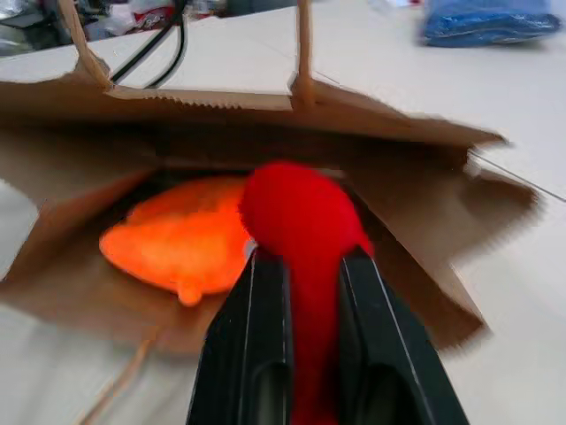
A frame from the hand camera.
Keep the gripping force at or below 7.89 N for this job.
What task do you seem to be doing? Moving soft toys with a paper bag
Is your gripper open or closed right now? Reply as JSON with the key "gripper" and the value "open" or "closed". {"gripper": "closed"}
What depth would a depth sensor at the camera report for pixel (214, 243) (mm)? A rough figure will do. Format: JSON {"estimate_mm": 179}
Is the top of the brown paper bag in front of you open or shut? Open
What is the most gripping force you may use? You may use at most 7.89 N of gripping force.
